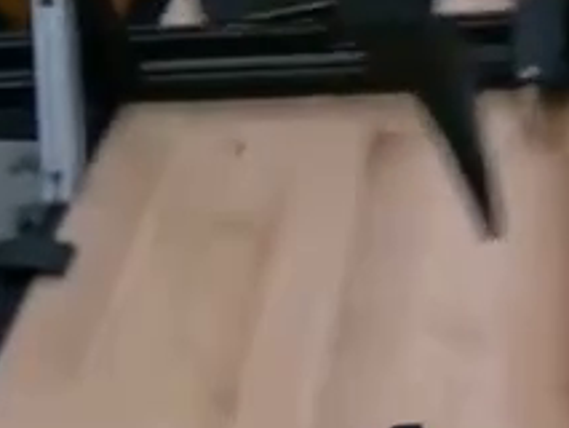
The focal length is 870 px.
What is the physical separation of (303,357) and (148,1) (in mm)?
426

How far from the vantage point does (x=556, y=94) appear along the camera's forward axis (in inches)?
23.94

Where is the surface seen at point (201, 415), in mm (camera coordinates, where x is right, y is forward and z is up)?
(-43, 469, -108)

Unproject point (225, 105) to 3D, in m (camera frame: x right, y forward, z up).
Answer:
(-0.040, 0.673, 0.078)

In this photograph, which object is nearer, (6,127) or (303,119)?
(303,119)

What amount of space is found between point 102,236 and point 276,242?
0.117m

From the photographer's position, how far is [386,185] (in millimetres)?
572

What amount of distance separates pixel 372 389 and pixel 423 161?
18.6 cm

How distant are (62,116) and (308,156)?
16.6cm

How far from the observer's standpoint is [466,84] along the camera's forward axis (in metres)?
0.263

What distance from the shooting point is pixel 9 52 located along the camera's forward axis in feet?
2.447

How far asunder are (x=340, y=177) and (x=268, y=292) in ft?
0.348

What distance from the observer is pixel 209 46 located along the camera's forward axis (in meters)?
0.708

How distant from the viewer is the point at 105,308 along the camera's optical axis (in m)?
0.544

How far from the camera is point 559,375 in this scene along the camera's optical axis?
1.428 ft

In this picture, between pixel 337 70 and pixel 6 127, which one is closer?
pixel 337 70

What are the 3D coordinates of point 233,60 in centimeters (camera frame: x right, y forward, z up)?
(-3.4, 69.0, 11.4)

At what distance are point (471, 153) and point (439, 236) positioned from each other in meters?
0.271

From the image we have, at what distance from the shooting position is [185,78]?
68.6 cm

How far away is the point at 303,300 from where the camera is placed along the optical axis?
51.3cm
